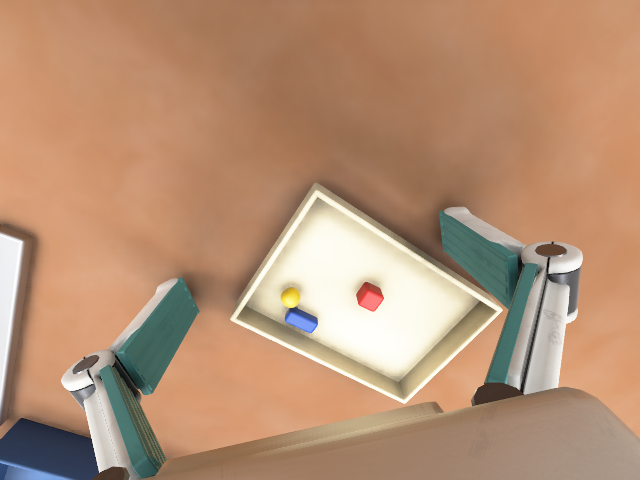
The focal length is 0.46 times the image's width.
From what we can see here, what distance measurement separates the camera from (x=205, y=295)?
18.6 centimetres

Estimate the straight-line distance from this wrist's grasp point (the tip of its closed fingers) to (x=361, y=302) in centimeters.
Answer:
3.6

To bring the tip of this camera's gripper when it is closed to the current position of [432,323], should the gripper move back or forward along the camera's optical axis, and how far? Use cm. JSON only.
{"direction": "forward", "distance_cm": 2.4}

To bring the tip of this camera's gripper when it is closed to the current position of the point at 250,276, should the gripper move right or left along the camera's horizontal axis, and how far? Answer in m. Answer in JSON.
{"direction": "left", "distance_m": 0.038}

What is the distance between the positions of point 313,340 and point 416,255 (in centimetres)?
8.8

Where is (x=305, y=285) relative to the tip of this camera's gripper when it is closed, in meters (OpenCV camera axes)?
(-0.005, 0.014, 0.010)

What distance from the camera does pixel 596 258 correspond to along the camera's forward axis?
185 mm

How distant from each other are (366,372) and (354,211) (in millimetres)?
114

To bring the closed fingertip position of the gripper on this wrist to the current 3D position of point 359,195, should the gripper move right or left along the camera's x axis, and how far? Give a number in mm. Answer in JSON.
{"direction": "right", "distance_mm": 25}

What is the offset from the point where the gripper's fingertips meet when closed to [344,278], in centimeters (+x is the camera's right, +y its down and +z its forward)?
(1.8, 1.0, 0.9)

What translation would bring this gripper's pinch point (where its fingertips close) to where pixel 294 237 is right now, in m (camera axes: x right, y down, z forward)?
(-0.010, -0.014, -0.002)

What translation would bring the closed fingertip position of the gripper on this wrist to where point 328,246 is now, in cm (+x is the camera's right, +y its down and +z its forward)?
(0.9, -0.9, 0.1)

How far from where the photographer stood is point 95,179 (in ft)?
0.52

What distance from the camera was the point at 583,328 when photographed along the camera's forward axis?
8.11 inches

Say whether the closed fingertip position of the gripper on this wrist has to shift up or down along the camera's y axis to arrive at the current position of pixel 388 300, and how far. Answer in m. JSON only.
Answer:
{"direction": "down", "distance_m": 0.024}

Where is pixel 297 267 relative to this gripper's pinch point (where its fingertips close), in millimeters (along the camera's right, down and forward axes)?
(-9, 3, 5)

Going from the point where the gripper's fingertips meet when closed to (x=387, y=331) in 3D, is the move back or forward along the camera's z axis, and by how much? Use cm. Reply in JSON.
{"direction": "forward", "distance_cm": 2.6}

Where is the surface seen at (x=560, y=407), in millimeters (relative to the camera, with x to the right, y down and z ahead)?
(34, 24, 44)

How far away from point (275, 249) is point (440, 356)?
5.02 inches

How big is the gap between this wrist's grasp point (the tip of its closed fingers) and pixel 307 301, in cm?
2.9
